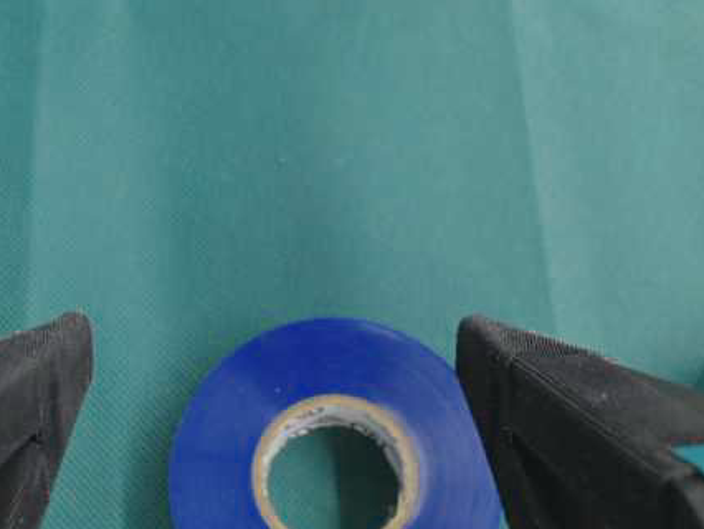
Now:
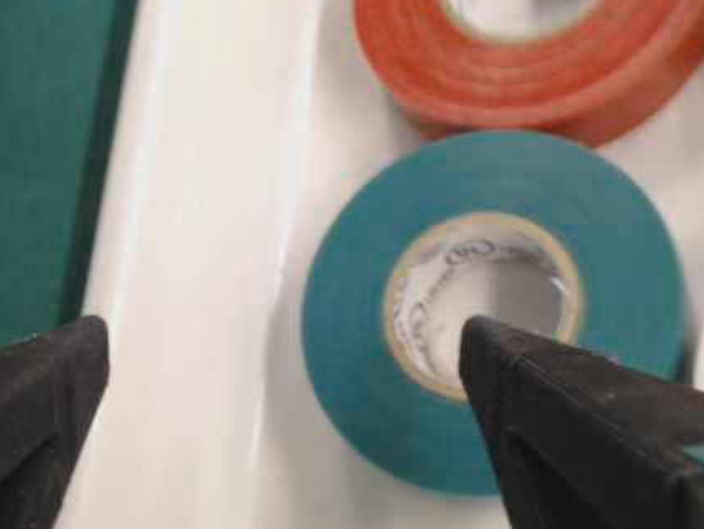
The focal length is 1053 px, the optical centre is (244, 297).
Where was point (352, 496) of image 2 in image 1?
out of view
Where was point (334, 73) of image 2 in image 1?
out of view
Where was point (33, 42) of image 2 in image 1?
out of view
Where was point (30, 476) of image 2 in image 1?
on the gripper
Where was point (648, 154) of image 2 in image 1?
out of view
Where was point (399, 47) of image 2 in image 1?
out of view
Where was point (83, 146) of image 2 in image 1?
out of view
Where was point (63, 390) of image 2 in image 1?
on the gripper
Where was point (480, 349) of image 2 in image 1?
on the gripper
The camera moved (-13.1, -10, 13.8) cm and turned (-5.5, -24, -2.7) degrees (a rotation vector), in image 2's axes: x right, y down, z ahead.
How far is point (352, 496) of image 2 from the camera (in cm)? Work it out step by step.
In image 1: out of view, so can't triangulate
Estimated depth ≈ 21.5 cm
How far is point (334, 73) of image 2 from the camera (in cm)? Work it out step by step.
In image 1: out of view, so can't triangulate
Estimated depth ≈ 24.3 cm
